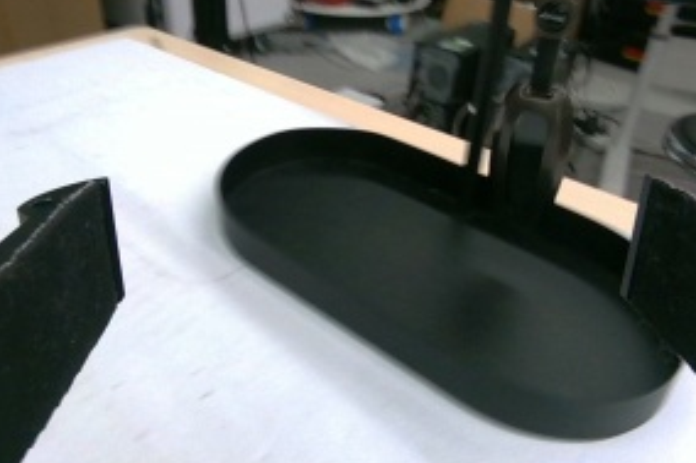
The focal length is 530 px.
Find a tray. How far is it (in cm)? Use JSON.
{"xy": [310, 187], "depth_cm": 41.3}
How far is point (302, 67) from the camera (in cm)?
267.1
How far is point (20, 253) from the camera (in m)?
0.064
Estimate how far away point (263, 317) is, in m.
0.300
